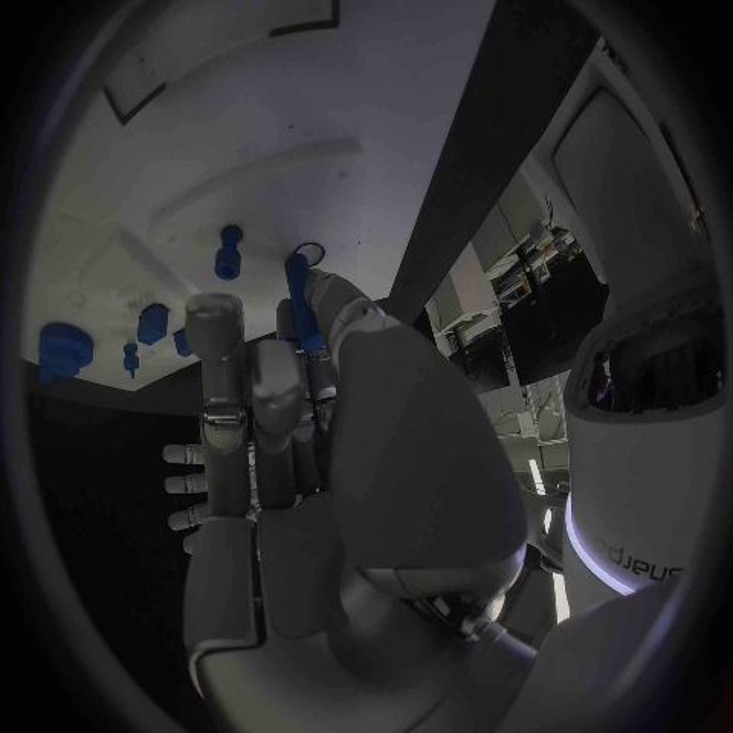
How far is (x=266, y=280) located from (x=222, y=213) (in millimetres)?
60

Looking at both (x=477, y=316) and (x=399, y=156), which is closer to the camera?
(x=399, y=156)

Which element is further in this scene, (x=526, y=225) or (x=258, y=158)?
(x=526, y=225)

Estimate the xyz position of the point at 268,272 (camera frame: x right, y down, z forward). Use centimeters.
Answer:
(-6.5, -5.2, 12.8)

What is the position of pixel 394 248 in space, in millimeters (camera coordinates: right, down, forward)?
(28, -80, 162)

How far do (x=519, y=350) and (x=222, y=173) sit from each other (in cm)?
125.5

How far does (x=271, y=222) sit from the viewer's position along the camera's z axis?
0.307ft

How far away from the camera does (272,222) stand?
0.094 meters

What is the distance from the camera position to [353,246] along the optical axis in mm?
138

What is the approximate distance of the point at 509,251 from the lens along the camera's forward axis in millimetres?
740

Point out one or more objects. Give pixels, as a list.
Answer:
- slim blue peg (298, 295)
- board (151, 170)

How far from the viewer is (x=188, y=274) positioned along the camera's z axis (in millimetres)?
95

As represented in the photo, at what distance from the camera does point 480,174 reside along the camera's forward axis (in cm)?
10.8

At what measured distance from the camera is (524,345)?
890mm

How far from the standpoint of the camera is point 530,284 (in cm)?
72.7

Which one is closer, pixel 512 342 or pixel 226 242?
pixel 226 242

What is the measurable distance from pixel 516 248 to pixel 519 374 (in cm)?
53.5

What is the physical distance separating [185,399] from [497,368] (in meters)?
1.717
